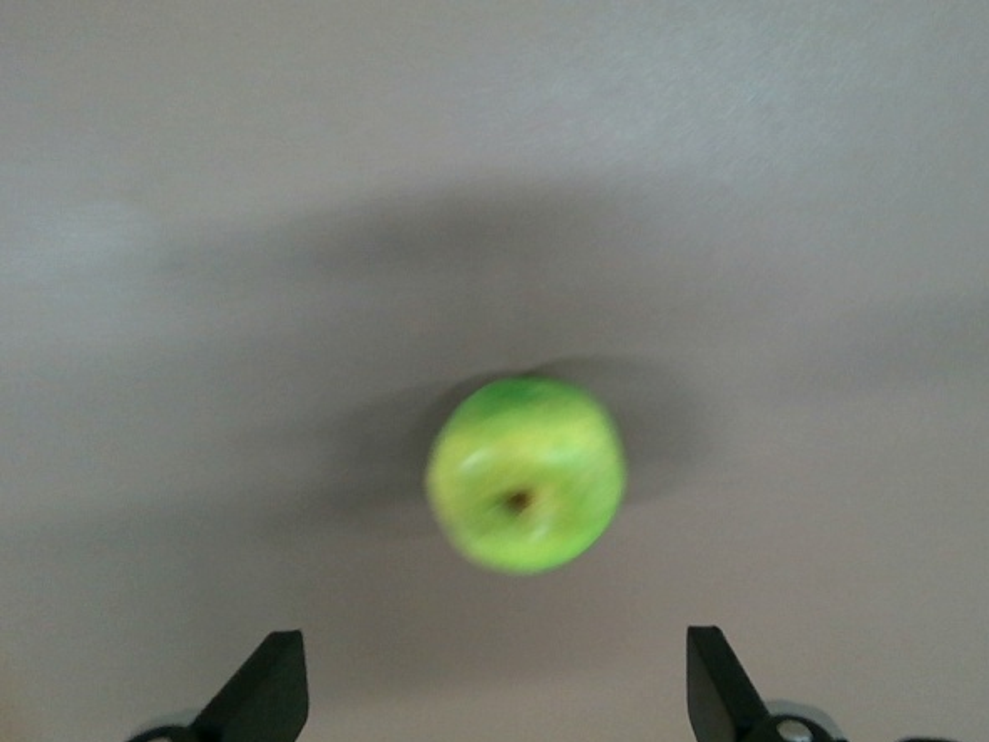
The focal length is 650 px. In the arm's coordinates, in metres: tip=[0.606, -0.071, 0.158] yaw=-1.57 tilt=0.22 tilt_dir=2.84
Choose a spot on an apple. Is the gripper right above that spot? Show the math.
Apple: pixel (526, 464)
Where the gripper would land: (526, 472)
Gap right in the picture ≈ 0.000 m
Gap up in the picture ≈ 0.002 m
Picture right, in the arm's axes = (cos(yaw), sin(yaw)) = (cos(-1.57), sin(-1.57)) = (0.001, -1.000)
Picture up, in the arm's axes = (-sin(yaw), cos(yaw)) = (1.000, 0.001)
Move = gap right · picture right + gap up · picture up = 0.000 · (0.001, -1.000) + 0.002 · (1.000, 0.001) = (0.002, 0.000) m
Target = tip + move = (0.606, -0.071) + (0.002, 0.000) = (0.608, -0.071) m
Distance to move = √(0.002² + 0.000²) = 0.002 m
Lined up (within 0.02 m)? 0.002 < 0.02, so yes
